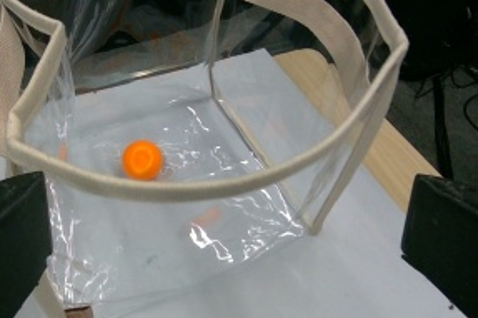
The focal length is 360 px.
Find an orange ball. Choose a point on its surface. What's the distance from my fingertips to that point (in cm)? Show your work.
Where the fingertips would meet: pixel (222, 183), depth ≈ 11.2 cm
Orange ball: pixel (142, 159), depth ≈ 35.6 cm
Ahead = object depth − fingertip depth = 35.6 − 11.2 = 24.4 cm
Right of the fingertips ≈ -6.0 cm
Down from the fingertips ≈ -1.0 cm
Straight-line distance = √(ahead² + right² + down²) = √(24.4² + (-6.0)² + (-1.0)²) = 25.1 cm
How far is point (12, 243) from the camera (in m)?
0.067
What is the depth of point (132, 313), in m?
0.300
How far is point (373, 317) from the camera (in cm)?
31.0
